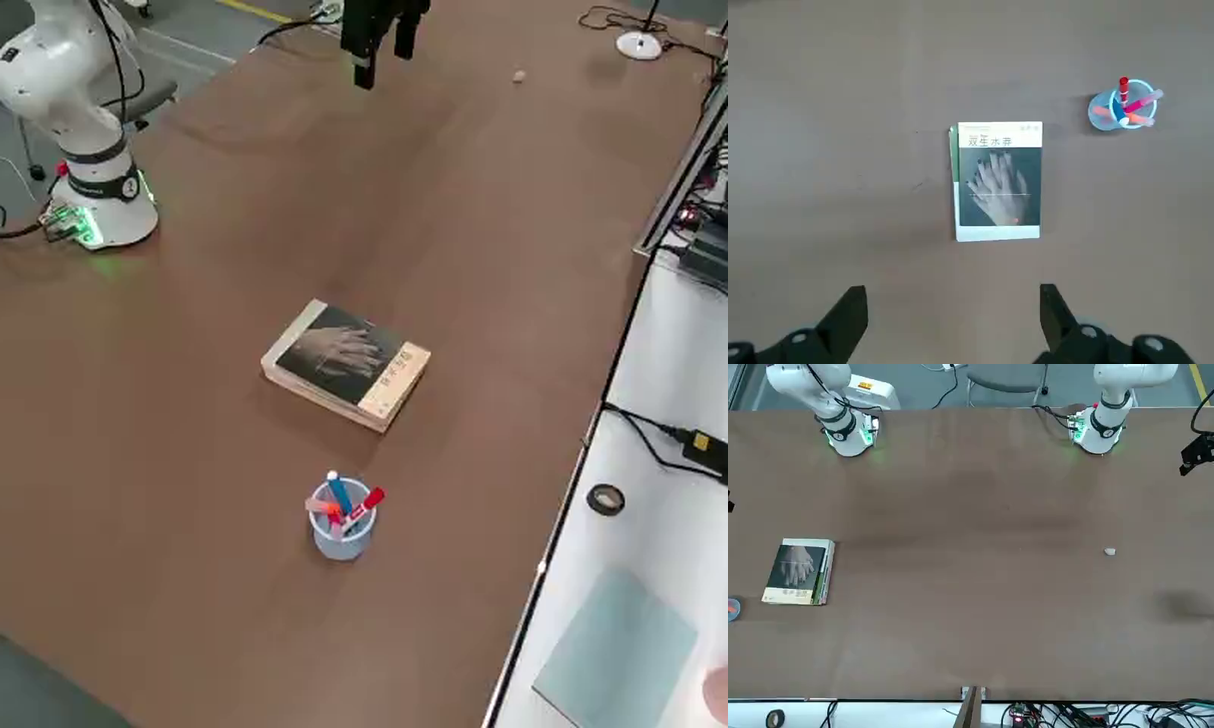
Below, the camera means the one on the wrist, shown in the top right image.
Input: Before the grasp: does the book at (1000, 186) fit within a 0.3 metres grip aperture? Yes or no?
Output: yes
